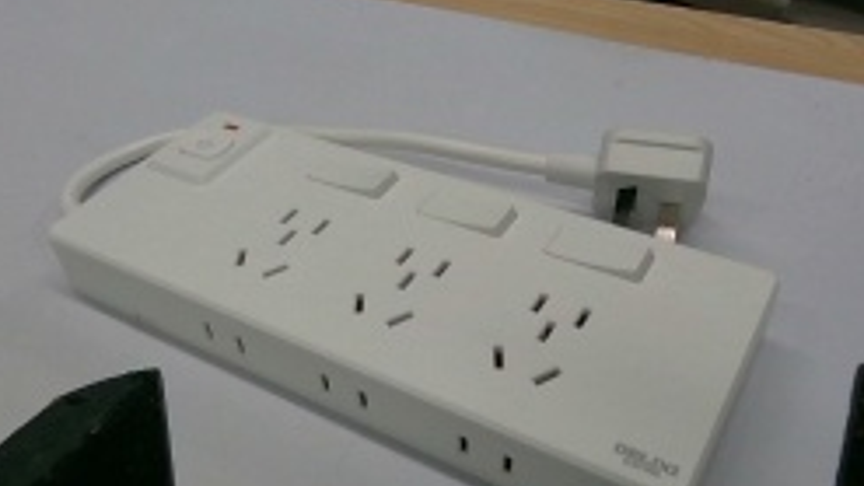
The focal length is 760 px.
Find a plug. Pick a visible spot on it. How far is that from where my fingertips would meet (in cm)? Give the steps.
Where the fingertips would meet: at (495, 407), depth ~ 11.2 cm
Plug: at (652, 166), depth ~ 23.9 cm
Ahead = object depth - fingertip depth = 23.9 - 11.2 = 12.7 cm
Right of the fingertips ~ 6.0 cm
Down from the fingertips ~ -6.7 cm
Distance = sqrt(ahead**2 + right**2 + down**2) = sqrt(12.7**2 + 6.0**2 + (-6.7)**2) = 15.6 cm
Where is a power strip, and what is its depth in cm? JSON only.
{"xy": [512, 333], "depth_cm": 20.2}
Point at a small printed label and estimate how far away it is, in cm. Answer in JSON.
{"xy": [641, 463], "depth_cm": 17.3}
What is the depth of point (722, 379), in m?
0.188
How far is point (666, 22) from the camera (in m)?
0.423
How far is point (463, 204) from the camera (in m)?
0.239
